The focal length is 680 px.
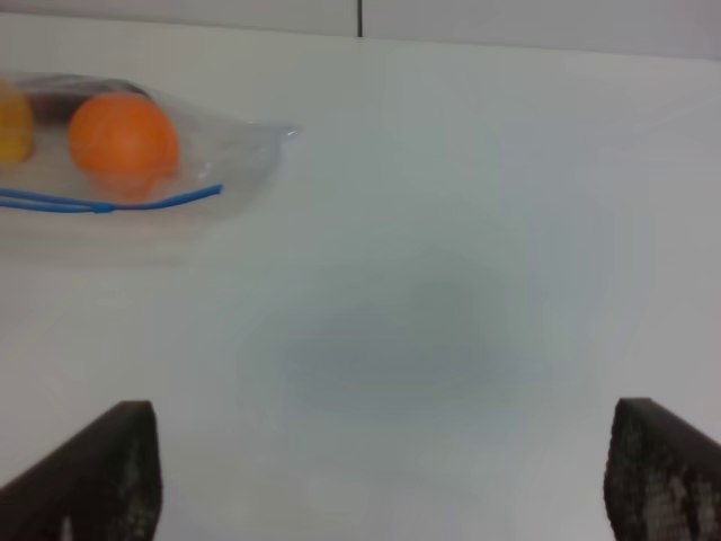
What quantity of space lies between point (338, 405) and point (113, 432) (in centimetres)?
32.9

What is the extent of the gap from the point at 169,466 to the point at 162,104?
1.182 feet

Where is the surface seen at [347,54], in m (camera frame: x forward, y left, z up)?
(0.683, 0.010, 0.221)

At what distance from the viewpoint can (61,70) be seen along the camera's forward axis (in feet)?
2.173

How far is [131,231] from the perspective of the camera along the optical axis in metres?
0.525

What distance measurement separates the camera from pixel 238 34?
27.90 inches

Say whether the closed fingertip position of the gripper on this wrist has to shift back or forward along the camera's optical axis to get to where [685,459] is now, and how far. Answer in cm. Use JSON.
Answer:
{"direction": "back", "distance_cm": 2.6}

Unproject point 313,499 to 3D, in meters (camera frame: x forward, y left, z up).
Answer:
(0.387, 0.025, -0.128)

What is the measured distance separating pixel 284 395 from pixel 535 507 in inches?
6.42

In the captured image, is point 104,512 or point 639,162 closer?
point 104,512

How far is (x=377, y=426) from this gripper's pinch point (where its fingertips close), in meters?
0.303

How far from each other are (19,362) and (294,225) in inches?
8.34

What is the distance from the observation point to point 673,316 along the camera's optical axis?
0.468 m

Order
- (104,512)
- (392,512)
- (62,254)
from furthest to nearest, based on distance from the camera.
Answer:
1. (62,254)
2. (392,512)
3. (104,512)

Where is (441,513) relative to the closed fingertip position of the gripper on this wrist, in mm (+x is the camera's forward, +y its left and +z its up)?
(262, -42, -102)

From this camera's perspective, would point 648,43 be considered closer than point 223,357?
No

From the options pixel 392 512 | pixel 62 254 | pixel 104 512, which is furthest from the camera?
pixel 62 254

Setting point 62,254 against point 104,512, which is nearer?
point 104,512

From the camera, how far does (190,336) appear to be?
0.461m

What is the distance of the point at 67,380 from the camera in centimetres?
44.0

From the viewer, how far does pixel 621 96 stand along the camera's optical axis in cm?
63.2

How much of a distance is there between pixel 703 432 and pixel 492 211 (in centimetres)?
21.6

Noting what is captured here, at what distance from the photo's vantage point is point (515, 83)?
64.7 centimetres

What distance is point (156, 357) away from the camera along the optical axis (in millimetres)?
450

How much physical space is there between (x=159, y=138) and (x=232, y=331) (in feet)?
0.520

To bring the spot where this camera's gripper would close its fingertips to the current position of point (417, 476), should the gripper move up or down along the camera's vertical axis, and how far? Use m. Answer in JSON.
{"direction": "down", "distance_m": 0.086}

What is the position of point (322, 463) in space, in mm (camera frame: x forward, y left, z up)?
(401, 20, -111)
